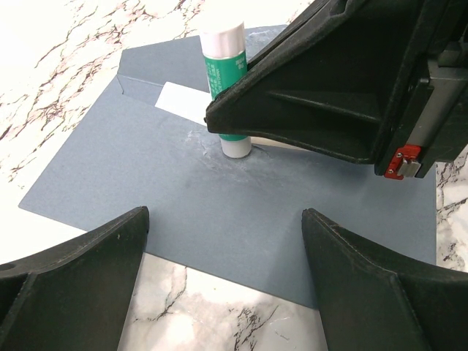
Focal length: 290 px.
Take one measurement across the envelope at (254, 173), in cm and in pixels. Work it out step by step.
Actual span ≈ 22.0 cm
Endpoints: (86, 114), (434, 237)
Span in pixels = √((434 − 86)² + (237 − 114)²) = 369 px
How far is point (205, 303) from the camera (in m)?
0.134
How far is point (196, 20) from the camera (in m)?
0.239
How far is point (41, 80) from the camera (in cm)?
20.5
